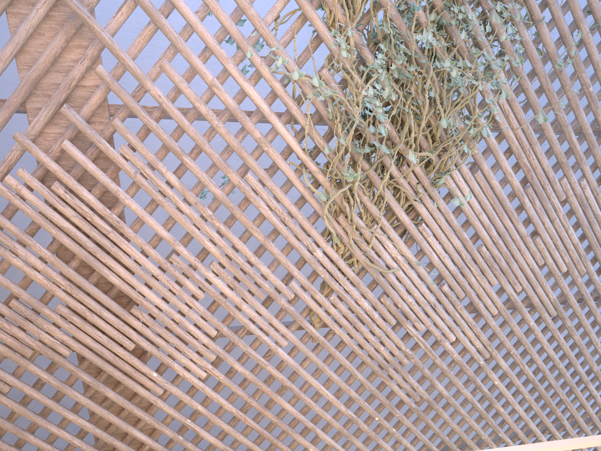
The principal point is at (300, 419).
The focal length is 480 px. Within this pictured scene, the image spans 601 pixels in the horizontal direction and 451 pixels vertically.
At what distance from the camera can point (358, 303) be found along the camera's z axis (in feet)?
6.82

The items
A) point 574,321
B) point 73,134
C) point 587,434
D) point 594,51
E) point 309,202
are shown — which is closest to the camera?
point 73,134

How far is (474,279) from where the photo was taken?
7.25ft

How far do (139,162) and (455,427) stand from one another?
6.07 ft

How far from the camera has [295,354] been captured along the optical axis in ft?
6.95

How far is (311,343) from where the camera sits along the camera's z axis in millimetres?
3580

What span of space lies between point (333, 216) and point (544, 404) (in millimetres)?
1693

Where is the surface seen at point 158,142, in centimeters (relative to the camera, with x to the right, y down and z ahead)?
(-84, -164, 286)

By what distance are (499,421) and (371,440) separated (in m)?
2.31

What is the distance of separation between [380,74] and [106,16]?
1.88 meters

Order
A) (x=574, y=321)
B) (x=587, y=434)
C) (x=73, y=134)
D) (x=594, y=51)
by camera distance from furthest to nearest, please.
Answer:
1. (x=574, y=321)
2. (x=587, y=434)
3. (x=594, y=51)
4. (x=73, y=134)

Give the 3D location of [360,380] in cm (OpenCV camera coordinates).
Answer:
(27, -18, 221)

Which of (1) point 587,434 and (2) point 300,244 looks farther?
(1) point 587,434

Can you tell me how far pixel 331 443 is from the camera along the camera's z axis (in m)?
2.29

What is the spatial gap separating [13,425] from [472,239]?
6.78ft

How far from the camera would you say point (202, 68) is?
1.55 m

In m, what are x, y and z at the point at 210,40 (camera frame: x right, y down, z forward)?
(-0.28, -1.20, 1.53)

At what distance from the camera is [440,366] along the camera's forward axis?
234 cm

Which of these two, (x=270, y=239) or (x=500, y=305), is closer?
(x=270, y=239)

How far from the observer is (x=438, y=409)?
2424mm

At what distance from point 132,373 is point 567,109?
7.12 feet

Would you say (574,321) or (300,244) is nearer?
(300,244)

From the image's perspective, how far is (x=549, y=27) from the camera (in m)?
1.94
